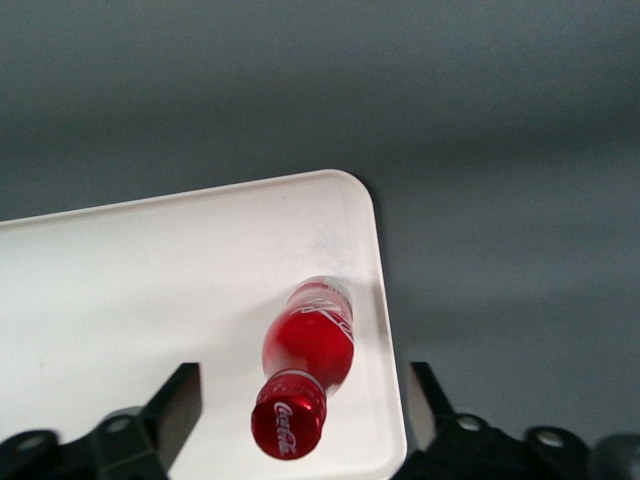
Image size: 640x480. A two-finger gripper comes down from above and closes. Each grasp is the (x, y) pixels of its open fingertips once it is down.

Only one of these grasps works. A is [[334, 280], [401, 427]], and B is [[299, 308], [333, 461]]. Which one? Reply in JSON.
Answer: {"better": "B", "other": "misses"}

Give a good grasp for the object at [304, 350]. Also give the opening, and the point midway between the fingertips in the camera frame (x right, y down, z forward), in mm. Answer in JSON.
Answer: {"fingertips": [[243, 364], [353, 388]], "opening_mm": 50, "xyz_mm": [-12, 60, 170]}

